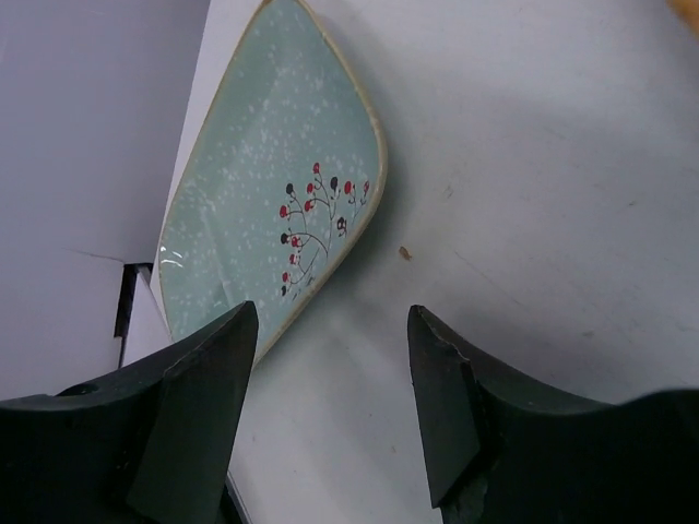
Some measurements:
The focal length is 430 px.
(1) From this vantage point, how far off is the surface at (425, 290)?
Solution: approx. 6.3 in
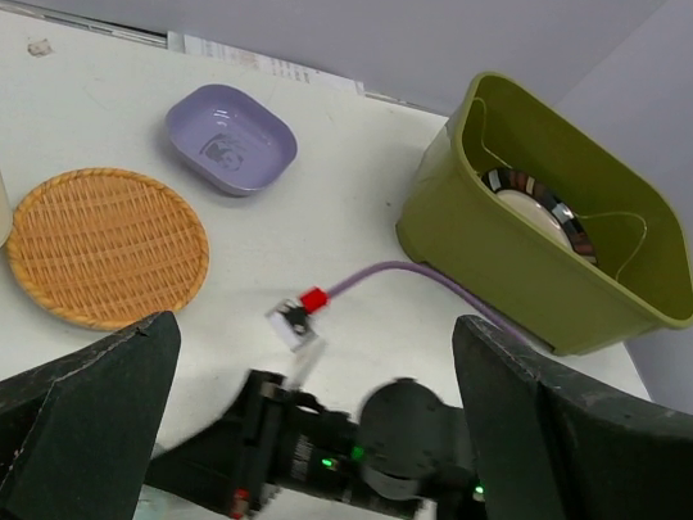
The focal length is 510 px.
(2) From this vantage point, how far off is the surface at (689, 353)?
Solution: approx. 31.0 in
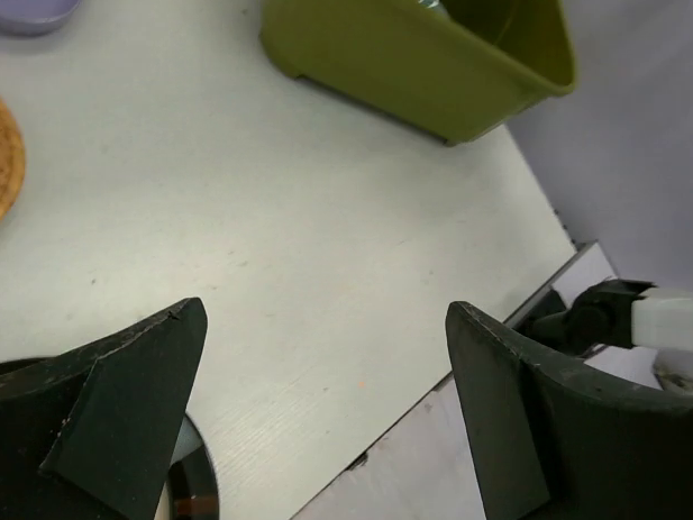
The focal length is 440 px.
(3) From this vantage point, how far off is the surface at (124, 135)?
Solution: approx. 15.1 in
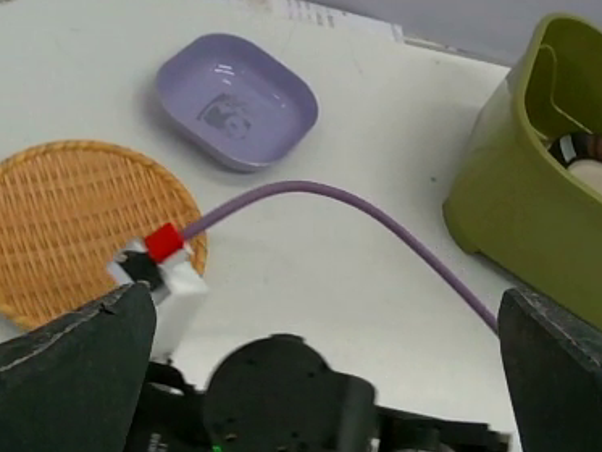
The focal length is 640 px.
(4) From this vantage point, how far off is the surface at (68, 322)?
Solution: approx. 4.7 in
